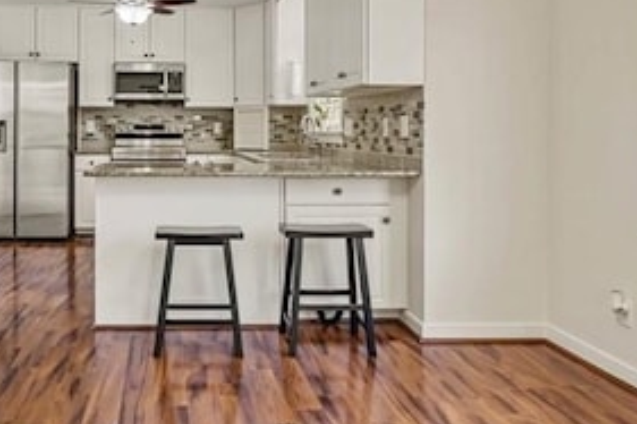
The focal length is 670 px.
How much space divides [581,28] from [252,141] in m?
4.18

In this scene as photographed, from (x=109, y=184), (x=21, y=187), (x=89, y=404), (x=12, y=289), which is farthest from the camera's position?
(x=21, y=187)

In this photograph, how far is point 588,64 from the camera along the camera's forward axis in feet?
11.6

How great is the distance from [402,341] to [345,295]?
38cm

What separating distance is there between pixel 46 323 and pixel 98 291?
39 cm

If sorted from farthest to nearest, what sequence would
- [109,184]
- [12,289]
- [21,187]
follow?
[21,187]
[12,289]
[109,184]

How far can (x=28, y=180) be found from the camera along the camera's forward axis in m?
6.07

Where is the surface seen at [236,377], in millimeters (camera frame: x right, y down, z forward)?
(-392, 746, 3117)

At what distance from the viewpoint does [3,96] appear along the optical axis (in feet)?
19.4

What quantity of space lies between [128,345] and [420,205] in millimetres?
1753

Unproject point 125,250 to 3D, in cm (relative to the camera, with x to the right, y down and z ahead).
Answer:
(-110, 22, 369)

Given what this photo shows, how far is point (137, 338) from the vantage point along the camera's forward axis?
11.7ft

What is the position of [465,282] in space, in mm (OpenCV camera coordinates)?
(752, 361, 3898)

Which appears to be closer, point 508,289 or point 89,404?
point 89,404

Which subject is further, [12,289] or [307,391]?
[12,289]

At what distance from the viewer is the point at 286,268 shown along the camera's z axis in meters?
3.87

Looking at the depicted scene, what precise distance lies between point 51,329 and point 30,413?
1.13 metres

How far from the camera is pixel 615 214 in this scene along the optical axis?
344cm

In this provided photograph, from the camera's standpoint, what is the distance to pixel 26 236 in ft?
20.1

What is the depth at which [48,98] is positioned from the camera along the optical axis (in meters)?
6.05

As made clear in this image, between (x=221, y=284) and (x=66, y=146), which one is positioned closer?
(x=221, y=284)

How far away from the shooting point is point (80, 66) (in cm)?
644

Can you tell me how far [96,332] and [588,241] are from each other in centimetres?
257
